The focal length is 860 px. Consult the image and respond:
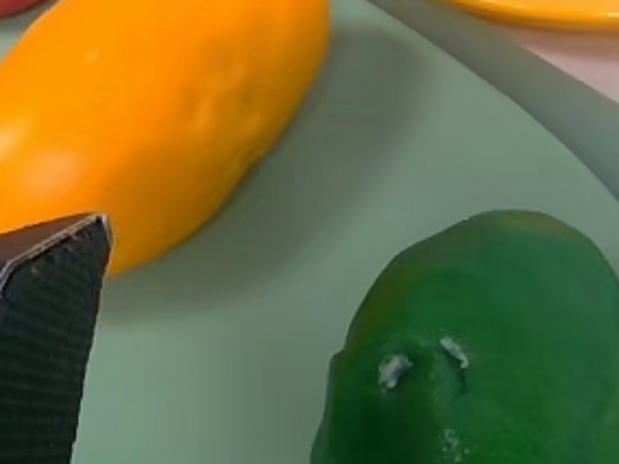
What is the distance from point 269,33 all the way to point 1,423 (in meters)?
0.15

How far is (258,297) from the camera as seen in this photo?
20.0 centimetres

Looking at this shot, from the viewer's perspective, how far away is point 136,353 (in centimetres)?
19.6

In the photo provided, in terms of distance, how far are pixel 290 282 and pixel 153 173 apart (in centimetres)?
4.1

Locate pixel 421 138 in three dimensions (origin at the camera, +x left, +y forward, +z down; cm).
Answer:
(-2.9, 22.2, -2.4)

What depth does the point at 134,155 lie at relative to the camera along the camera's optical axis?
183 millimetres

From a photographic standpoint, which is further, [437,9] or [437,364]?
[437,9]

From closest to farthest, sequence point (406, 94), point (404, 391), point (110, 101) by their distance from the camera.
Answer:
point (404, 391)
point (110, 101)
point (406, 94)

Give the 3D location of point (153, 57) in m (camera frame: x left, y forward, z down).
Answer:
(0.034, 0.187, -0.038)

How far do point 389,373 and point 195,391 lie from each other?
0.216 ft

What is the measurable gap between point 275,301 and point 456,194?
0.05 metres

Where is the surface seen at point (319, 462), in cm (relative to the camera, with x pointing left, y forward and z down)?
(-0.2, 14.4, 3.8)

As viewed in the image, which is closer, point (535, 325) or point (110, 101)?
point (535, 325)

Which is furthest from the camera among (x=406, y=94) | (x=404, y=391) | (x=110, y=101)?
(x=406, y=94)

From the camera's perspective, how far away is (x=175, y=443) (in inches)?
7.18

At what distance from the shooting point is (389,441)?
0.434 feet

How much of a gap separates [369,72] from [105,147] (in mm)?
88

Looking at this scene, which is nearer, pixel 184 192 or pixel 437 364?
pixel 437 364

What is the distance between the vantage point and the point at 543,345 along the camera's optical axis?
0.14 meters

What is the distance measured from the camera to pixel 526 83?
8.98 inches

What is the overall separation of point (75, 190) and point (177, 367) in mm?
45

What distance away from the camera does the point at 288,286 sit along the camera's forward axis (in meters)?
0.20

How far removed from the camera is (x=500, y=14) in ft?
0.79
